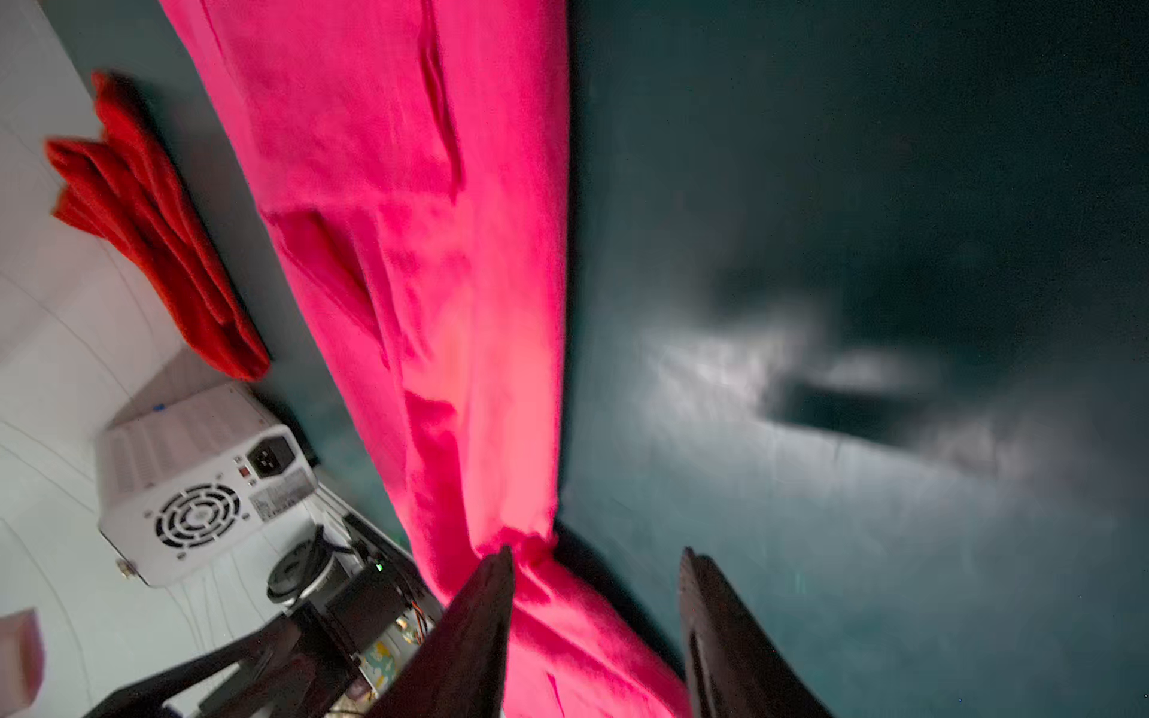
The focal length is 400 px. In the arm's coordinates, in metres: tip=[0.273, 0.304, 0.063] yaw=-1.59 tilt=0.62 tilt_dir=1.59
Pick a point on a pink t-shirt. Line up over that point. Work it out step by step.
Pink t-shirt: pixel (404, 249)
Where the gripper would land: (677, 450)
Gap right in the image ≈ -0.113 m
Gap up in the image ≈ 0.050 m
Image right, in the arm's axes = (cos(yaw), sin(yaw)) = (cos(-1.59), sin(-1.59)) = (-0.019, -1.000)
Image up, in the arm's axes = (-sin(yaw), cos(yaw)) = (1.000, -0.019)
Move = gap right × image right + gap up × image up = -0.113 × (-0.019, -1.000) + 0.050 × (1.000, -0.019) = (0.052, 0.112) m
Goal = tip + move = (0.273, 0.304) + (0.052, 0.112) = (0.325, 0.416) m
Length of the move = √(0.052² + 0.112²) = 0.123 m
Lined up already (within 0.02 m)? 0.123 ≥ 0.02, so no
